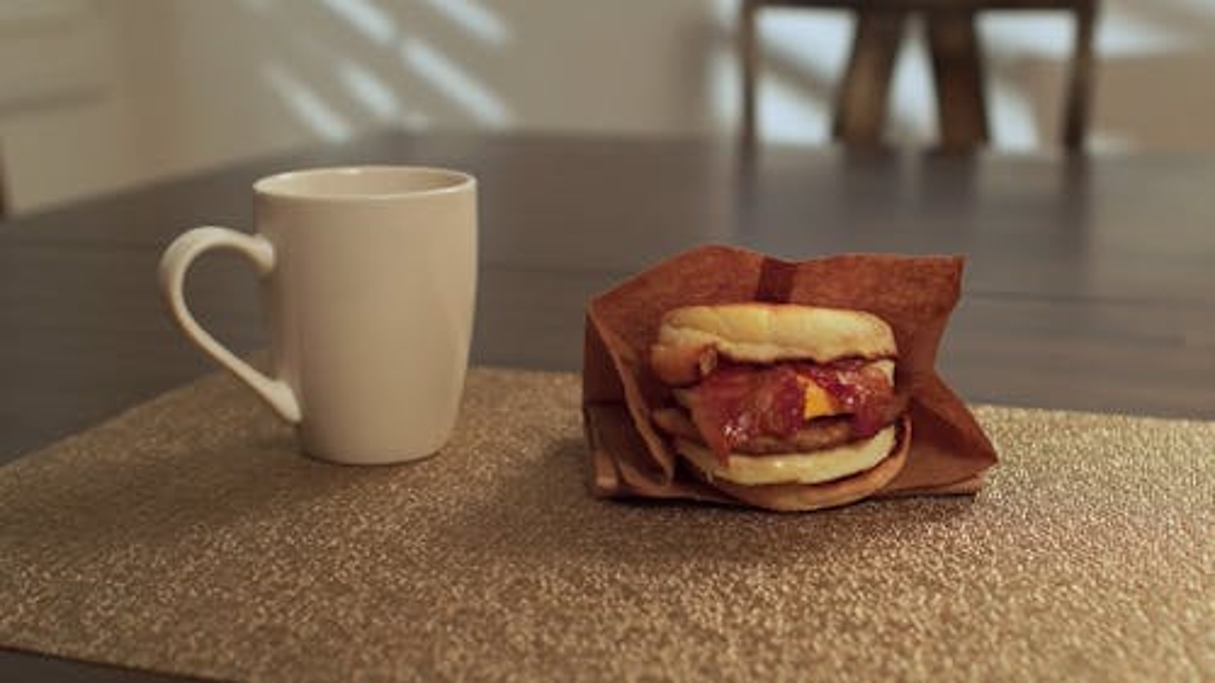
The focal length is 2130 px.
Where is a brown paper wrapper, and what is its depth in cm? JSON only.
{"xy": [773, 280], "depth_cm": 79.5}
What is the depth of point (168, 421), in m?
0.858
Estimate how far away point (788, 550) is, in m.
0.714
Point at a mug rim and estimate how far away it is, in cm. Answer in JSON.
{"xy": [433, 171], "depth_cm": 85.2}
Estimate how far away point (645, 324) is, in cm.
81.1
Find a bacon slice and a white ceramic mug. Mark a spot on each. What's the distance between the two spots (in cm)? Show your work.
Bacon slice: at (781, 402), depth ≈ 73.3 cm
White ceramic mug: at (355, 305), depth ≈ 78.8 cm
Offset in the image plane ≈ 15.6 cm
Depth offset = 78.8 - 73.3 = 5.5 cm
Total distance = √(offset in the image plane² + depth offset²) = √(15.6² + 5.5²) = 16.5 cm
